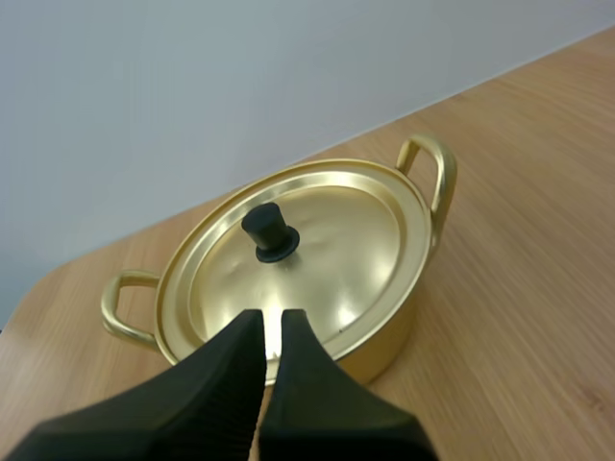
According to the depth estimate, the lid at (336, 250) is 20.6 cm from the camera.
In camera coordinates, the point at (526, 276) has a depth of 23.0 cm.
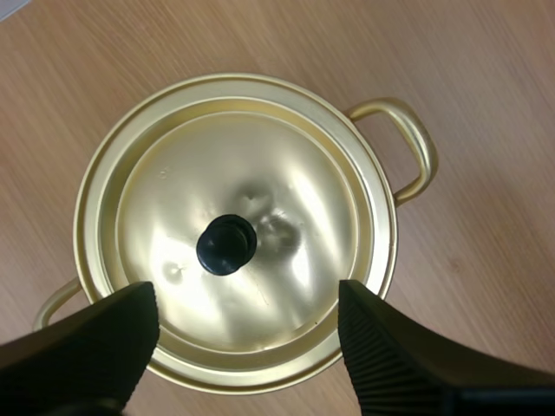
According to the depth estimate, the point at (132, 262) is 18.6 cm from the camera.
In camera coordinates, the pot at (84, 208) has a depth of 18.0 cm.
